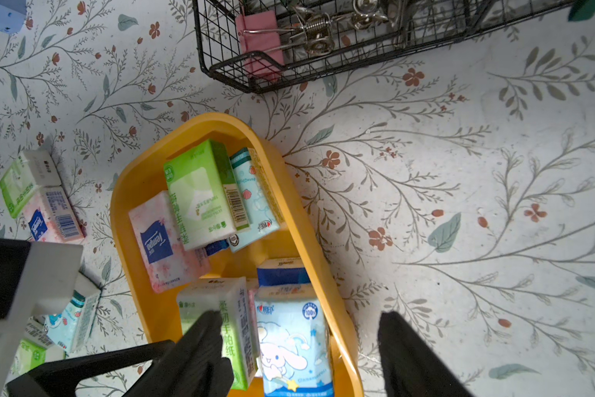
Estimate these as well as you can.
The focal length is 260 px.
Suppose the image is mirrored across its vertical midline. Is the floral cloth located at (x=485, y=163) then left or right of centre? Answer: Left
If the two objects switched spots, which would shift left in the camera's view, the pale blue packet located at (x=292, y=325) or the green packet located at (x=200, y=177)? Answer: The pale blue packet
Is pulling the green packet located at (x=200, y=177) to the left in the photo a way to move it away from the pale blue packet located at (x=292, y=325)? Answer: Yes
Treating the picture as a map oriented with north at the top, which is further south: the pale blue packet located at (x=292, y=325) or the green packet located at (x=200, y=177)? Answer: The pale blue packet
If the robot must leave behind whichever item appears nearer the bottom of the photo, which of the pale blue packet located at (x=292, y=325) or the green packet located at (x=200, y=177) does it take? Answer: The green packet
